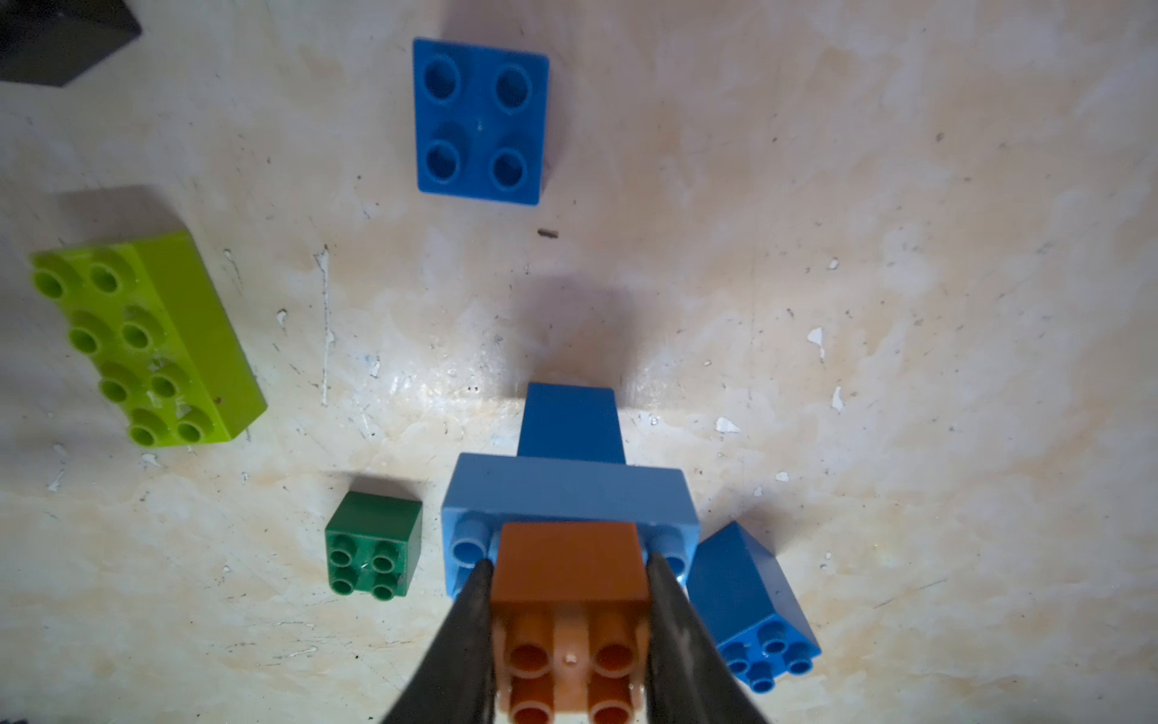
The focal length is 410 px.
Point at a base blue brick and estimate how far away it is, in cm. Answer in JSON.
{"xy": [570, 420], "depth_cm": 13.5}
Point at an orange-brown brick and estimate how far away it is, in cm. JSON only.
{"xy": [567, 659], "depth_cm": 7.9}
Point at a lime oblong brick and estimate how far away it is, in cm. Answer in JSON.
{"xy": [151, 338], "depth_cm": 11.8}
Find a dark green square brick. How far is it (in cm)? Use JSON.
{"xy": [373, 543], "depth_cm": 15.8}
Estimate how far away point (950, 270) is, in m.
0.132
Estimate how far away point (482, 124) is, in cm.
10.0
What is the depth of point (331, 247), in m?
0.131
